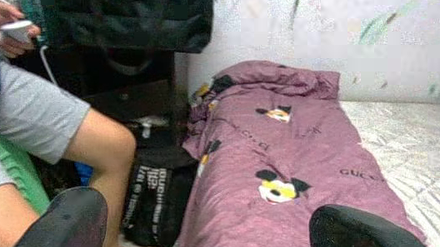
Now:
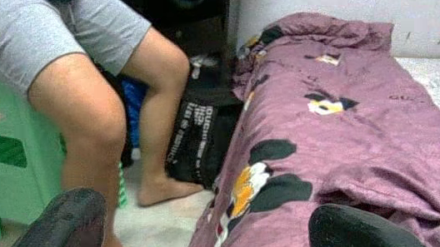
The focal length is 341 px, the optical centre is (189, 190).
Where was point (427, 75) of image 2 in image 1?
[374, 128]
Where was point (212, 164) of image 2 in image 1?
[171, 226]
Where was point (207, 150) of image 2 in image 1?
[163, 214]
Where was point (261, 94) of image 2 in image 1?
[212, 170]
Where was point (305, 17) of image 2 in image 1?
[254, 67]
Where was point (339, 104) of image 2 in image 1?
[291, 186]
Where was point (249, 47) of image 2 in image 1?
[201, 96]
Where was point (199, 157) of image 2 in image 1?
[156, 222]
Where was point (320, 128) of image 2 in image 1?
[271, 232]
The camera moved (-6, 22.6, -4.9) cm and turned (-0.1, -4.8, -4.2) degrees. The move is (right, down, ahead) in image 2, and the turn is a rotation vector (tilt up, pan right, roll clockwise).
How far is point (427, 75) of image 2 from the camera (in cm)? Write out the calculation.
In image 1: (374, 128)
Lens distortion: small
Corrected for the turn = (374, 128) rotated by (0.1, 4.8, 4.2) degrees = (417, 140)
Parallax in y = 140 - 75 = 65 px
Pixels from centre = 140 - 190 = -50 px
Depth = (focal length × move down - pixels from centre × move ahead) / parallax = (341 × 22.6 - (-50) × (-4.9)) / 65 = (7706.6 - 245) / 65 = 7461.6 / 65 = 114.8 cm
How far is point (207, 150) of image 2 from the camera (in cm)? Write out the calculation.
In image 1: (163, 214)
Lens distortion: small
Corrected for the turn = (163, 214) rotated by (0.1, 4.8, 4.2) degrees = (190, 212)
Parallax in y = 212 - 150 = 62 px
Pixels from centre = 212 - 190 = 22 px
Depth = (focal length × move down - pixels from centre × move ahead) / parallax = (341 × 22.6 - 22 × (-4.9)) / 62 = (7706.6 - (-107.8)) / 62 = 7814.4 / 62 = 126.0 cm
